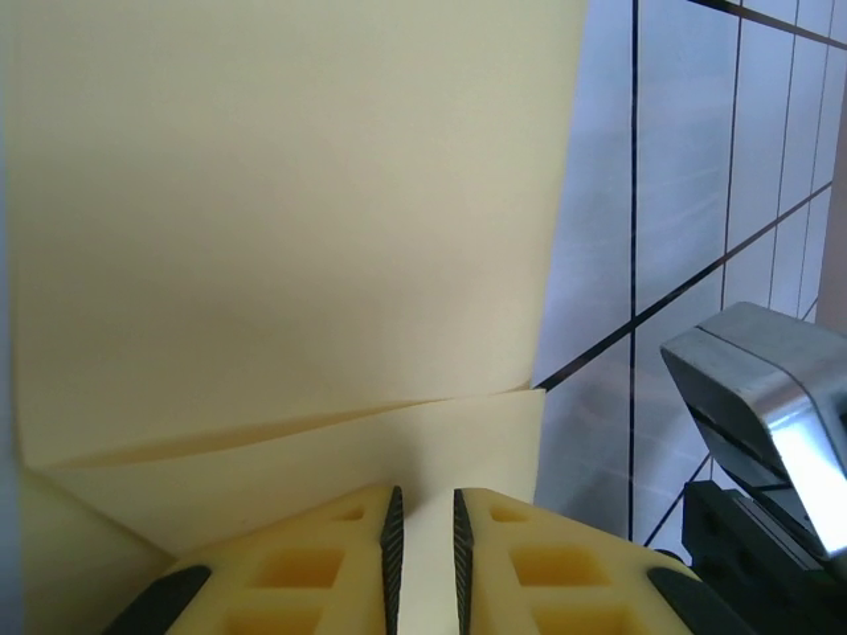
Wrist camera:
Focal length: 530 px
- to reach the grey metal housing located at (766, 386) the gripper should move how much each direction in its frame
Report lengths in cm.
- 6.2 cm right, 1.9 cm up, 1.2 cm forward
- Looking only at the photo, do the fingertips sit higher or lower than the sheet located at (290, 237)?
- lower
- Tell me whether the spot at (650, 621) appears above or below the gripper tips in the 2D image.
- below
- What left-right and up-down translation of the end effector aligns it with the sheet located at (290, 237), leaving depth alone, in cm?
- 2.0 cm left, 4.9 cm up
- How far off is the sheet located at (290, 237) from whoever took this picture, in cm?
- ~7.6 cm
